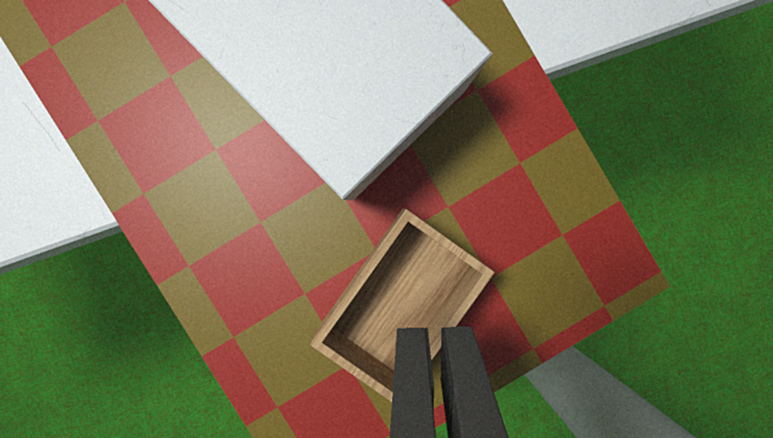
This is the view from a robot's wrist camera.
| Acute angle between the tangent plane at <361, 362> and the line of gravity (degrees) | 0 degrees |
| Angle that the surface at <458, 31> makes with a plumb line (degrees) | 90 degrees |
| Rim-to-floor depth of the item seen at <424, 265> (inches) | 1 inch |
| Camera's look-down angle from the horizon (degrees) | 88 degrees |
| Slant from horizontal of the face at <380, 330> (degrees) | 0 degrees |
